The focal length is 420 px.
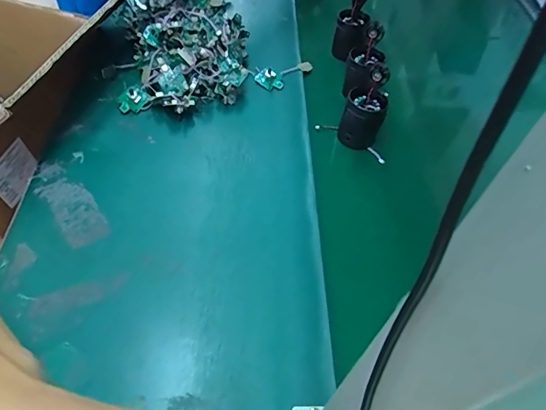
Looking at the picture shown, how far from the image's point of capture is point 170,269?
456 millimetres

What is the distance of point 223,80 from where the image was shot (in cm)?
60.8

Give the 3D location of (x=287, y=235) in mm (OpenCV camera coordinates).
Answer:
(16, 34, 479)

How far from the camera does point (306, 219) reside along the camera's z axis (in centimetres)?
49.2

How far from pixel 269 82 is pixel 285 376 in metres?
0.432

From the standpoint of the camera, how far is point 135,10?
0.769m

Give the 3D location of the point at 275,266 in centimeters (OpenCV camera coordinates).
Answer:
(0.3, 6.7, 45.8)

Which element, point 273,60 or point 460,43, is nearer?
point 273,60

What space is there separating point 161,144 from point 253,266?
8.64 inches

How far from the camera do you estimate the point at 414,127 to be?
1.528 m

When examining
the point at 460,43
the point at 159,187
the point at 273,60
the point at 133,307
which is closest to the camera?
the point at 133,307

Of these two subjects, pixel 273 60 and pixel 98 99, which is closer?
pixel 98 99

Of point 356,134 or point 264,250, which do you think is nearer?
point 264,250

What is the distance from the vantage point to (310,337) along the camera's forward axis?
41.1 cm

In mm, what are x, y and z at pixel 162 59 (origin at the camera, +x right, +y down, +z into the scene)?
(-163, -215, 626)

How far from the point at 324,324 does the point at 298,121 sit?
1.006 ft

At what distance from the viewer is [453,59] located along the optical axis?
102.8 cm

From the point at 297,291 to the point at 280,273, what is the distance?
27 mm

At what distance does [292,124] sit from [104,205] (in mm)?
277

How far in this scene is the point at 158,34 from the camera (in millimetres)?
636

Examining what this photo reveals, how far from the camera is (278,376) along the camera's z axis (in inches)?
15.32

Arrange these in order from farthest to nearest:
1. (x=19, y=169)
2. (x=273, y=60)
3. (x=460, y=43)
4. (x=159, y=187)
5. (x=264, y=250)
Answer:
(x=460, y=43), (x=273, y=60), (x=19, y=169), (x=159, y=187), (x=264, y=250)
